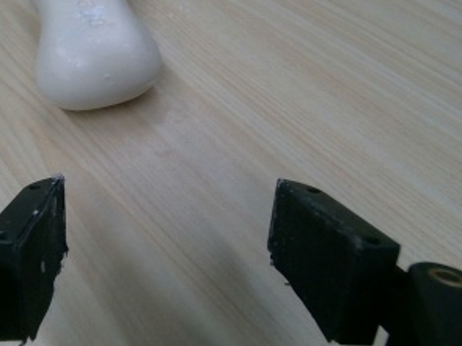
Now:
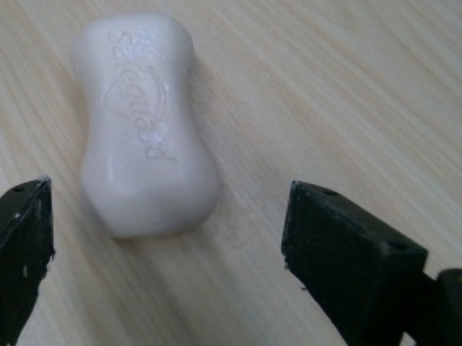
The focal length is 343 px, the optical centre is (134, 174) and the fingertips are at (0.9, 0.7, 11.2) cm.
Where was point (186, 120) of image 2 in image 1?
[122, 0]
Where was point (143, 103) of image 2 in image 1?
out of view
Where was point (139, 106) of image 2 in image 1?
out of view
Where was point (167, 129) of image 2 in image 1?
[106, 5]
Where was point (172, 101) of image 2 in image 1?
out of view
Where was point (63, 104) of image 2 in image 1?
[19, 30]
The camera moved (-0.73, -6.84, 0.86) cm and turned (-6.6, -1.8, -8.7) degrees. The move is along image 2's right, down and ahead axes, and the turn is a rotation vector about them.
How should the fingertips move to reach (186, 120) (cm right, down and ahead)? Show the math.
Match in image 1: (122, 0)
Lens distortion: small
Corrected for the turn = (122, 0) rotated by (6.6, 1.8, 8.7) degrees = (164, -52)
Parallax in y = -52 - 120 = -172 px
Pixels from centre = -52 - 174 = -226 px
Depth = (focal length * move down - pixels from centre * move ahead) / parallax = (343 * (-6.84) - (-226) * 0.86) / (-172) = (-2346.12 - (-194.36)) / (-172) = -2151.76 / (-172) = 12.5 cm
Right of the camera = (x - centre x) * depth / focal length = (186 - 134) * 12.5 / 343 = 1.9 cm
Down from the camera = (y - centre y) * depth / focal length = (120 - 174) * 12.5 / 343 = -2.0 cm
Offset = (right, down, depth) - fingertips = (1.9, -2.0, 12.5) - (0.9, 0.7, 11.2) = (1.0, -2.7, 1.3) cm
Would the fingertips close on that exact spot? no
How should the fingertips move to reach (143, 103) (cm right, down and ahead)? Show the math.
Match in image 1: out of view, so can't triangulate
Depth by eye ≈ 12.3 cm
Right of the camera = (x - centre x) * depth / focal length = (143 - 134) * 12.3 / 343 = 0.3 cm
Down from the camera = (y - centre y) * depth / focal length = (103 - 174) * 12.3 / 343 = -2.5 cm
Offset = (right, down, depth) - fingertips = (0.3, -2.5, 12.3) - (0.9, 0.7, 11.2) = (-0.6, -3.2, 1.1) cm
Would the fingertips close on that exact spot? no
